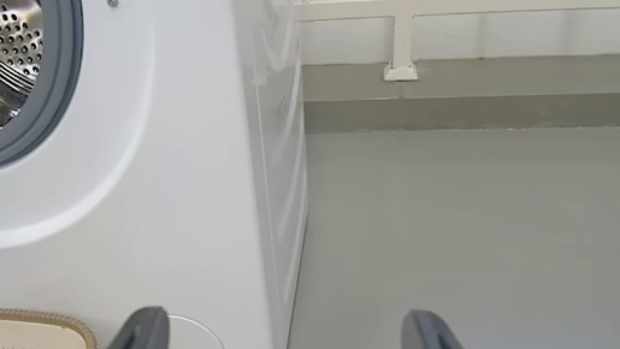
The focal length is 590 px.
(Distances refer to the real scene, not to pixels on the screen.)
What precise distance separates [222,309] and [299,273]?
272 mm

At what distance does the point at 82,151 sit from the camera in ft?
1.693

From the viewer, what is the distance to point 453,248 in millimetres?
874

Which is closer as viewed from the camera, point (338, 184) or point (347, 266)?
point (347, 266)

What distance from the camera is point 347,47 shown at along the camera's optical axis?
4.452 feet

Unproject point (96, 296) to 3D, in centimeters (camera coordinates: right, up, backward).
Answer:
(-21.1, -12.1, -57.8)

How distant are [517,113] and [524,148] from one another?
0.099m

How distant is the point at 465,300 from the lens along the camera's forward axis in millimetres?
773

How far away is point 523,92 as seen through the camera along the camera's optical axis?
1.215 m

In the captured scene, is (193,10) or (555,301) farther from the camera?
(555,301)

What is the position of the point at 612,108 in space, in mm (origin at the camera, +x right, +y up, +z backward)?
(569, 121, -1193)

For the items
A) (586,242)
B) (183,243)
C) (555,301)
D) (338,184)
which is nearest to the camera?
(183,243)

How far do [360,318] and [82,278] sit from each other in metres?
0.348

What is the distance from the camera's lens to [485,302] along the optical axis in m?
0.767

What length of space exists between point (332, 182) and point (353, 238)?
0.182m

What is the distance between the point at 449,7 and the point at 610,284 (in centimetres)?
66.5

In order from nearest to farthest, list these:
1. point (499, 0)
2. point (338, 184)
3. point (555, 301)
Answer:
point (555, 301) < point (338, 184) < point (499, 0)

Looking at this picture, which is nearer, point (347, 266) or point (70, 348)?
point (70, 348)

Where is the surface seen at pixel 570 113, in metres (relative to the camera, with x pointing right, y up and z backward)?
(0.495, 0.114, -1.203)

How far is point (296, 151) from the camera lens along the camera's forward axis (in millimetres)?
793

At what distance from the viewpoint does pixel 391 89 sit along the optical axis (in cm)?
126.2

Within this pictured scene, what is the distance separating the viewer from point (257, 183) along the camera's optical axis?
0.509m

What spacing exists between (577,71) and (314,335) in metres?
0.893
